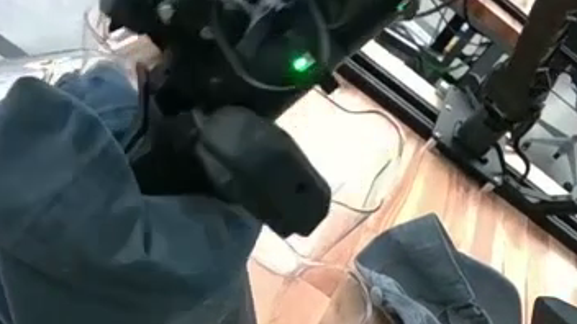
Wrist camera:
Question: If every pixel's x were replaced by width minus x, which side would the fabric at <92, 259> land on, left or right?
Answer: right

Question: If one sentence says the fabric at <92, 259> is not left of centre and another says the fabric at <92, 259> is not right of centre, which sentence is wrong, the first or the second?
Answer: the first

